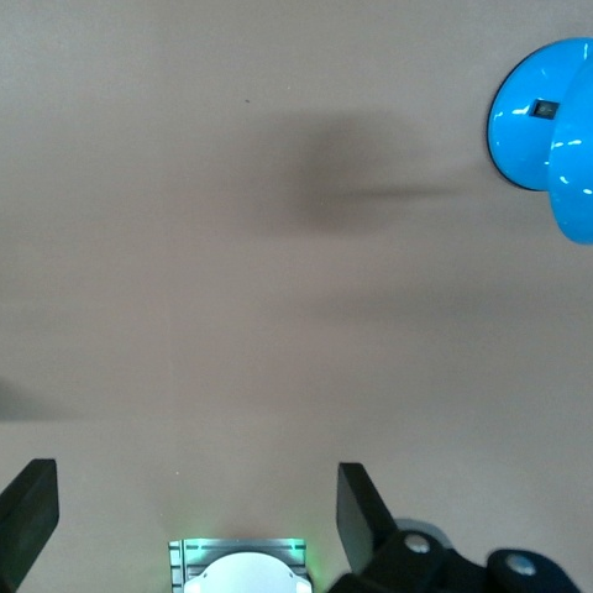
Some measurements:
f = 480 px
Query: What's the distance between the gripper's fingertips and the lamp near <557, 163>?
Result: 25.1 centimeters
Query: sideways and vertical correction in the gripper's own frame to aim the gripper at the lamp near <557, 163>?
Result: right 19.0 centimeters, up 12.2 centimeters
